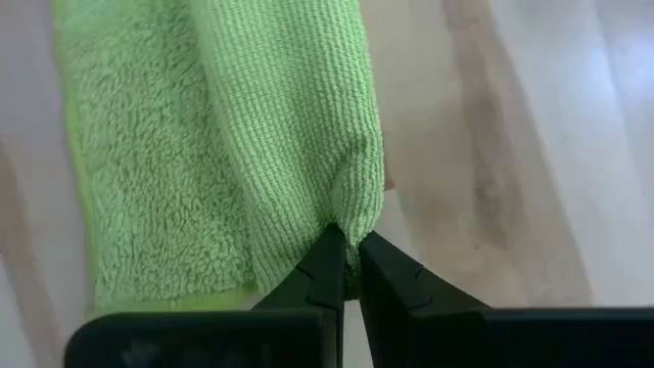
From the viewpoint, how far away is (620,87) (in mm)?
120

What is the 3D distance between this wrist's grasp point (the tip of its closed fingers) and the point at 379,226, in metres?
0.011

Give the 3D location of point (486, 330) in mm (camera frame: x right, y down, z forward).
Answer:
(18, 16, 37)

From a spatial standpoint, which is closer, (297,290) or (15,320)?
(297,290)

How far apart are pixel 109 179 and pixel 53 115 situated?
0.028 m

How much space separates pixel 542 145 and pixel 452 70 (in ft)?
0.141

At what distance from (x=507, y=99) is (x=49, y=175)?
0.524ft

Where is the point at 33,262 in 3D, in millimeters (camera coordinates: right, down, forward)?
(-98, 26, 109)

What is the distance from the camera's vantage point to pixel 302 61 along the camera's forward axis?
10.7 cm

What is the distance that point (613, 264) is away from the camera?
122 millimetres

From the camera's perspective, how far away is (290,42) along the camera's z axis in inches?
4.22

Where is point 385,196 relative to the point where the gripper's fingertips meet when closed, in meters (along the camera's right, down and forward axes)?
(0.010, -0.014, 0.007)

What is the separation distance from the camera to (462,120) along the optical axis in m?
0.117

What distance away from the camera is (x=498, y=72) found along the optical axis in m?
0.118

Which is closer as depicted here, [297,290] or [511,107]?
[297,290]

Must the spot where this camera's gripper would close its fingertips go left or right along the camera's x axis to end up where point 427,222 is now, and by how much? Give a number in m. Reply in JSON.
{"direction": "right", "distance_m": 0.025}

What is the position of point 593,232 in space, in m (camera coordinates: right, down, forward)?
(0.098, 0.017, 0.121)

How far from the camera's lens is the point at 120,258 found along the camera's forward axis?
0.109 metres

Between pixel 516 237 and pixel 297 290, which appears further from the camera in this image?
pixel 516 237

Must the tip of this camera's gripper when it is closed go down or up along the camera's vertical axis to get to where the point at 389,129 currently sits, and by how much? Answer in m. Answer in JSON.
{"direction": "up", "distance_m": 0.038}

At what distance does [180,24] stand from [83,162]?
5.6cm

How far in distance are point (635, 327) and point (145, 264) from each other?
0.121 metres

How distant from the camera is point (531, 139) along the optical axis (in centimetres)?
11.9

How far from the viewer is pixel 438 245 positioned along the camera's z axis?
117 millimetres

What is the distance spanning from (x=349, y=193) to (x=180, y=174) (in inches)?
2.26
